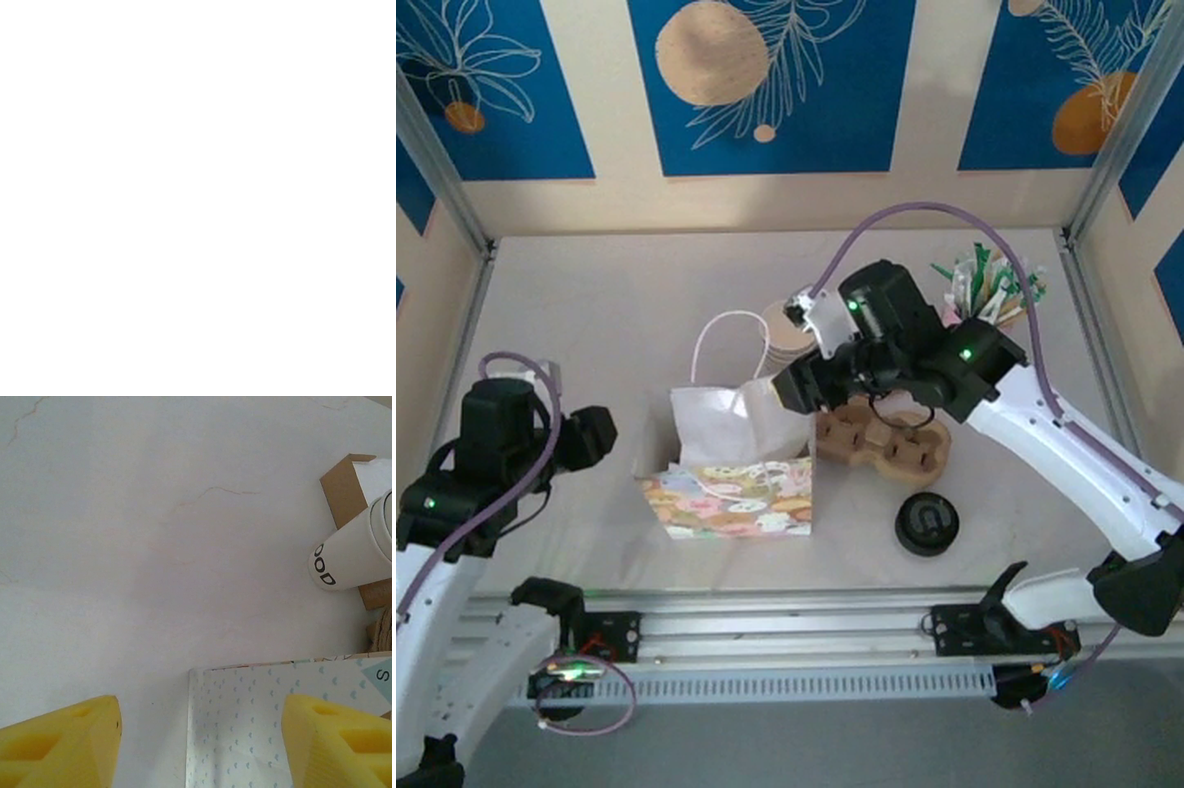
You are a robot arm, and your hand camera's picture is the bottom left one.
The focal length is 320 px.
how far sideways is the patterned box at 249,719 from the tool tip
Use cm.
Approximately 3.1 centimetres right.
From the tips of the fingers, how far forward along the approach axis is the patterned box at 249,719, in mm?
Estimated 76 millimetres.
